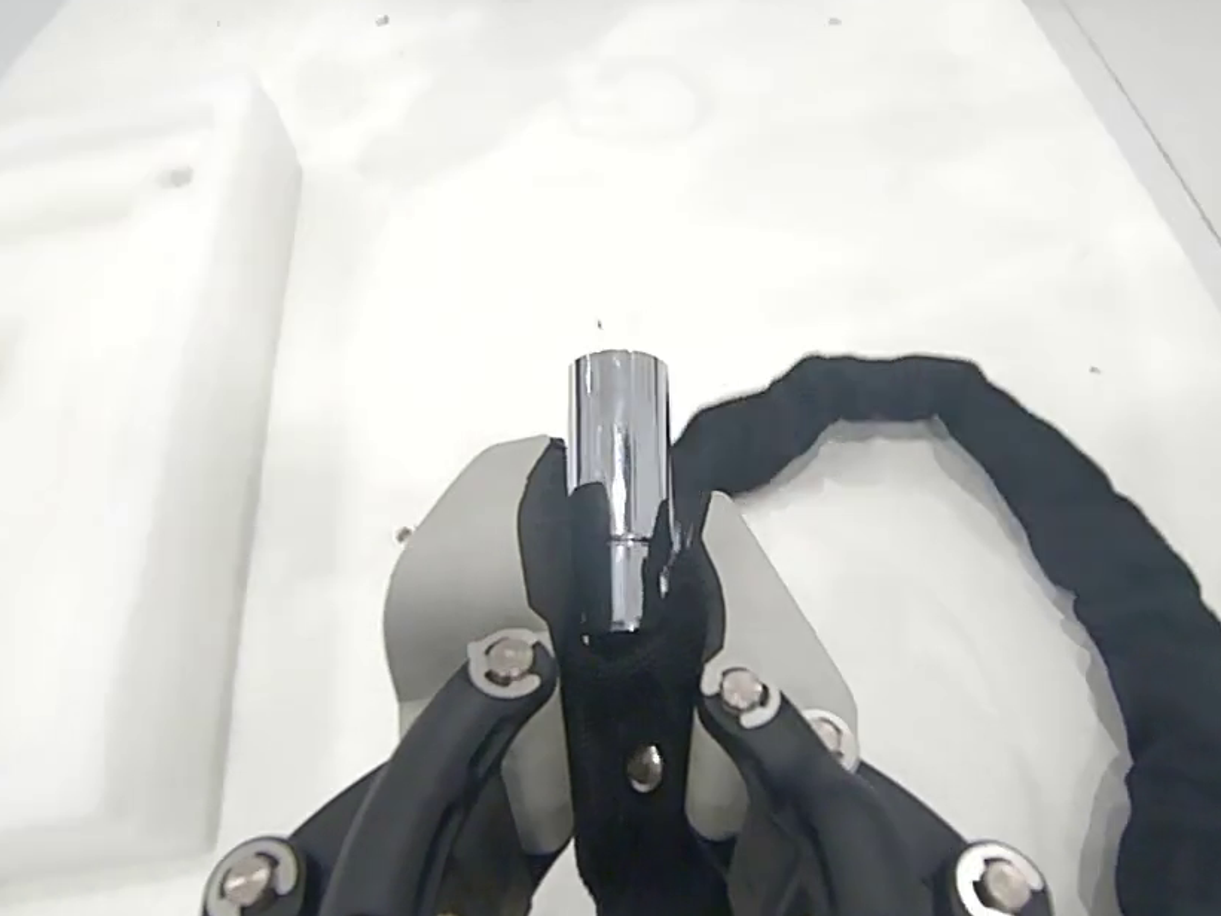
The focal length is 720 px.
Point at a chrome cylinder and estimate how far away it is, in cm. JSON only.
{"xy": [619, 390], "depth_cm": 13.0}
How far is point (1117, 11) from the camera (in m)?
1.489
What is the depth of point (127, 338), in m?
0.233
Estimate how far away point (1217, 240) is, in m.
1.142
